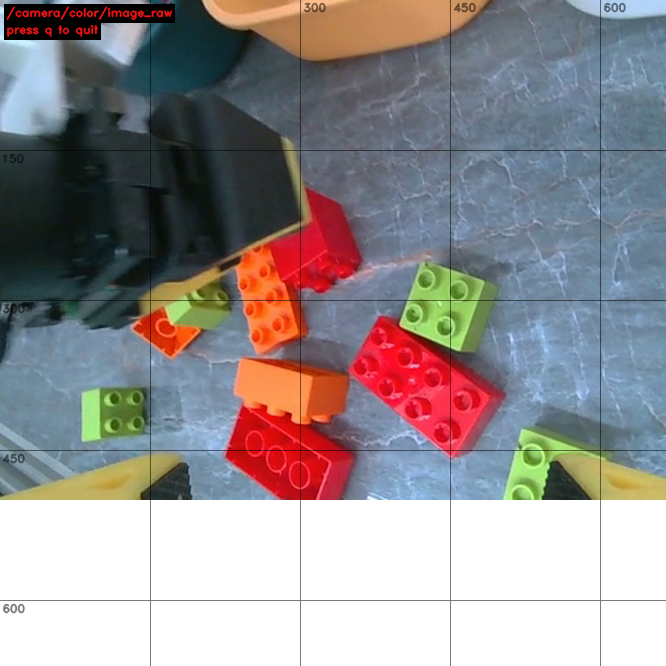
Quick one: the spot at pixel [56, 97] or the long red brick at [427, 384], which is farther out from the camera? the long red brick at [427, 384]
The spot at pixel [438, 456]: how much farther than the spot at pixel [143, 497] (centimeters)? approximately 16.2 cm
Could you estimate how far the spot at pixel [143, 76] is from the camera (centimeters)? approximately 35.8 cm
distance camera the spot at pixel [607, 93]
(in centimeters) approximately 22.5 cm
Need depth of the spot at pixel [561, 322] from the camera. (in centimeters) approximately 21.8 cm
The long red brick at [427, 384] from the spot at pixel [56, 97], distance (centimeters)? approximately 17.4 cm
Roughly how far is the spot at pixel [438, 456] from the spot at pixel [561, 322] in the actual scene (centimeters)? approximately 8.1 cm
